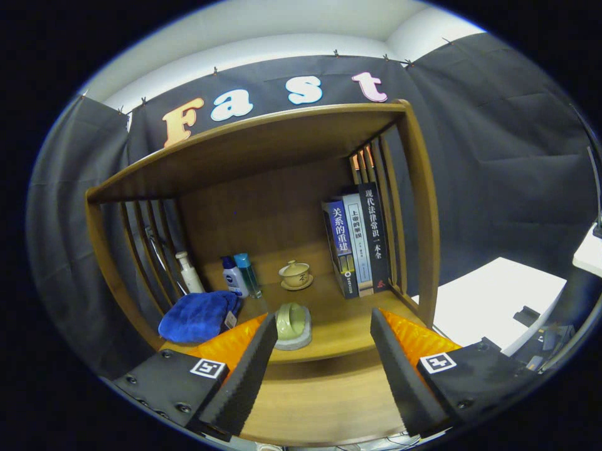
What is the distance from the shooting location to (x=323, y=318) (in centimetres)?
38.9

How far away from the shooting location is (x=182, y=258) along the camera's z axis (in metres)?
0.52

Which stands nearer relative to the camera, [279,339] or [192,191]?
[279,339]

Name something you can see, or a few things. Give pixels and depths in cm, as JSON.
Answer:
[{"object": "white table", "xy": [490, 300], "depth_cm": 37.3}, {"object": "pale green cup", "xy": [291, 321], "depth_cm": 33.4}, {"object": "countertop", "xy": [342, 329], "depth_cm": 33.6}, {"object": "saucer", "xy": [306, 285], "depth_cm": 55.5}, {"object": "folded blue towel", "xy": [198, 316], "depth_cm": 36.9}, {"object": "white pump bottle", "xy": [189, 272], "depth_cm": 52.6}]

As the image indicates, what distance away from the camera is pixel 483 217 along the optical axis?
80.9 centimetres

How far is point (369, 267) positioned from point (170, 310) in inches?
19.36

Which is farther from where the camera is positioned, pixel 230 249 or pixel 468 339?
pixel 230 249

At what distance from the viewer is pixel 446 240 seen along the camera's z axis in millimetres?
942

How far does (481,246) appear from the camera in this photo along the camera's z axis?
0.83 m

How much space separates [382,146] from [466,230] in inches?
39.66

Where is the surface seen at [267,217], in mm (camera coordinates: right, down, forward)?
(-103, -30, 623)

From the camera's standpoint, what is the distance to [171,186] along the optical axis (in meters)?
0.45

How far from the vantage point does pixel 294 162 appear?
54.4cm

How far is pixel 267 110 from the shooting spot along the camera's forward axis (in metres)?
0.92

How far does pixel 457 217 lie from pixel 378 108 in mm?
1058

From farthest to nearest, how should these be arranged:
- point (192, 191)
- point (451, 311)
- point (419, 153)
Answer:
point (192, 191) > point (451, 311) > point (419, 153)

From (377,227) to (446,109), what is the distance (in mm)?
1151

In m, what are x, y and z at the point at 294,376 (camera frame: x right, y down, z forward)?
(-0.027, 0.381, 0.334)
